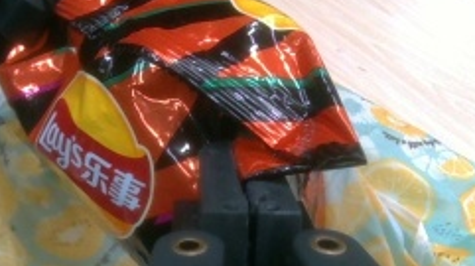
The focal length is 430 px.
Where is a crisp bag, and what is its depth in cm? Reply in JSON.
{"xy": [170, 66], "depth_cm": 12.2}
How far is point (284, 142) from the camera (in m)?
0.10
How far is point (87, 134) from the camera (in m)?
0.14
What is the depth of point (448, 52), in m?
0.39
